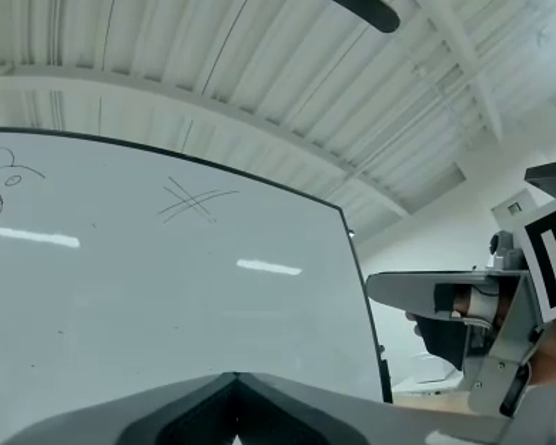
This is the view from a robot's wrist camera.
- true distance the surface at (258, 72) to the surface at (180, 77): 544 millimetres.
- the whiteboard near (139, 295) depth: 295 millimetres.
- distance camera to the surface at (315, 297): 530 millimetres.
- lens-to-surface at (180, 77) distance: 1322 millimetres.
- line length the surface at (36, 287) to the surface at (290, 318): 494 millimetres.
